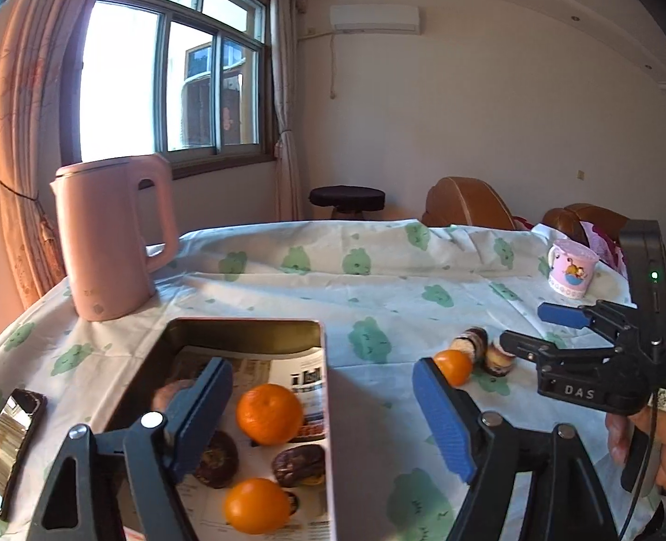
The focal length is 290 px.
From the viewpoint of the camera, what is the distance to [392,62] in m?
1.992

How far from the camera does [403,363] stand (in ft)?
0.856

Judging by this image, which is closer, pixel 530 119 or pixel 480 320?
pixel 480 320

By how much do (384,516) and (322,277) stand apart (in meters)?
0.318

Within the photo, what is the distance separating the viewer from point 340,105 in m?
2.263

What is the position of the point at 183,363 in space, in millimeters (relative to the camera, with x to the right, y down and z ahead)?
(-145, 89, 238)

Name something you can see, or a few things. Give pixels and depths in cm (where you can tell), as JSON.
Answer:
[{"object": "tin", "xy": [324, 433]}, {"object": "mandarin", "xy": [268, 412], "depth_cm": 16.7}]

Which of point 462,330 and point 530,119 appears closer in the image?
point 462,330

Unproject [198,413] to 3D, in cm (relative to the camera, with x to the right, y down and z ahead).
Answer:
(-4.4, 4.7, 7.8)

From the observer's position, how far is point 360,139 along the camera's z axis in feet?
7.733

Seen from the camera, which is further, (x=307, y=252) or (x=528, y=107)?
(x=528, y=107)

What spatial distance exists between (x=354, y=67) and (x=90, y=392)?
2.757 m

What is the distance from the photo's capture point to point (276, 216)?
2422 millimetres

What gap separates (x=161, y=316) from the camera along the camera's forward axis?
1.026 ft

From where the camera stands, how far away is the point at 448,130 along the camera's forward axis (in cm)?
213.8

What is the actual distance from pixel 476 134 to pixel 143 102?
2473 mm

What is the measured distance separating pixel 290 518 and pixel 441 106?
2.694 m

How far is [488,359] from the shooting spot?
0.242 metres
